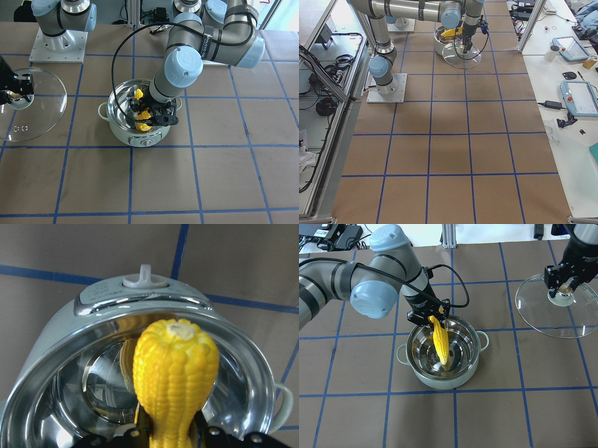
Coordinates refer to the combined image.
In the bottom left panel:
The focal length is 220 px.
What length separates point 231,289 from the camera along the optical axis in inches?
12.10

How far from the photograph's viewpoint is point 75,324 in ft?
0.52

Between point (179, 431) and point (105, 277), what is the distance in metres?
0.20

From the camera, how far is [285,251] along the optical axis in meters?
0.30

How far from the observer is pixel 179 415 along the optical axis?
12.7 centimetres

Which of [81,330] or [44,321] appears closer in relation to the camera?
[81,330]

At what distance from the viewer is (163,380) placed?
0.12 meters

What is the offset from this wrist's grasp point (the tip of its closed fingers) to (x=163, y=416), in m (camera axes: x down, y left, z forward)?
(-0.010, 0.005, -0.032)

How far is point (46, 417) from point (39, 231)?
0.639 ft

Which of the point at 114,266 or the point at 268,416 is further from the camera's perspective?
the point at 114,266

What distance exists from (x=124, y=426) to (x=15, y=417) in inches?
3.24

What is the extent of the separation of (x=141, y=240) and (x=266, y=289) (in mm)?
198

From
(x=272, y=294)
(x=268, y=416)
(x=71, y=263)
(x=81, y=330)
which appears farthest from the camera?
(x=272, y=294)

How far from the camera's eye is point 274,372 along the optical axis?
38.3 centimetres

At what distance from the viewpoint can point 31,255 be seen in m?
0.24

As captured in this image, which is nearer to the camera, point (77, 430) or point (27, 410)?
point (27, 410)

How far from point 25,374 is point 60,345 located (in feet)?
0.10

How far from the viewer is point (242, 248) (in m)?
0.29

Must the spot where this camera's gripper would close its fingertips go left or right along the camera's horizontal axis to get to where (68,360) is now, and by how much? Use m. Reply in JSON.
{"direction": "left", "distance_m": 0.072}

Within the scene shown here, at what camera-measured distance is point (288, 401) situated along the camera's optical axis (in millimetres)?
237

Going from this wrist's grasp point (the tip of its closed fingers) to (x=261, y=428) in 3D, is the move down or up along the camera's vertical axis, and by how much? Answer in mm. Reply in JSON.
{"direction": "down", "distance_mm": 38}

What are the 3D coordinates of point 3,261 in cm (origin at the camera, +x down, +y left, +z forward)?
(-8.2, 16.4, 23.7)

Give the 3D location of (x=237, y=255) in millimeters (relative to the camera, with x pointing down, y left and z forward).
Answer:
(-108, -116, 291)

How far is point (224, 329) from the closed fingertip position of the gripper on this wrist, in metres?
0.08

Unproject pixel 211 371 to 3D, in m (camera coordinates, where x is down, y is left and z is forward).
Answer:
(0.019, -0.032, 0.118)

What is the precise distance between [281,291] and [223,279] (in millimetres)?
102

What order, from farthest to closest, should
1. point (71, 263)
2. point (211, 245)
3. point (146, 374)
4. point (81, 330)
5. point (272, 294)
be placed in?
point (272, 294)
point (211, 245)
point (71, 263)
point (81, 330)
point (146, 374)
